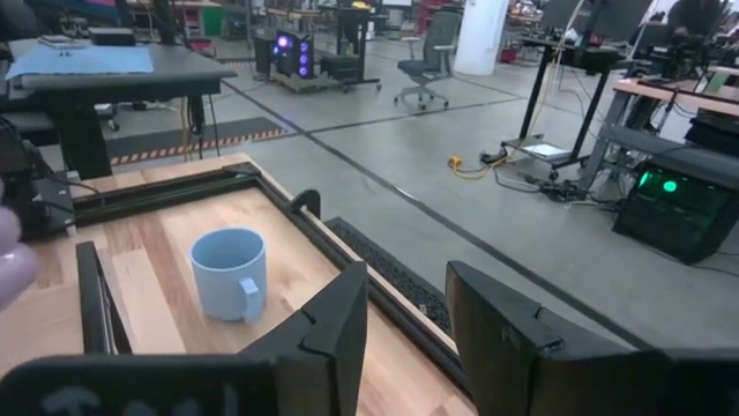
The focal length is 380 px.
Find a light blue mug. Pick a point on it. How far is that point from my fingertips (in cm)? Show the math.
Where the fingertips would meet: pixel (407, 273), depth ≈ 10.9 cm
Light blue mug: pixel (226, 252), depth ≈ 48.0 cm
Forward = object depth - fingertip depth = 48.0 - 10.9 = 37.1 cm
Right of the fingertips ≈ -19.5 cm
Down from the fingertips ≈ 3.6 cm
Straight-line distance = √(forward² + right² + down²) = √(37.1² + (-19.5)² + 3.6²) = 42.1 cm
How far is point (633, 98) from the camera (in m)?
2.386
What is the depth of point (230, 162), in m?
0.814
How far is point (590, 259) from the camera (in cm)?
206.9
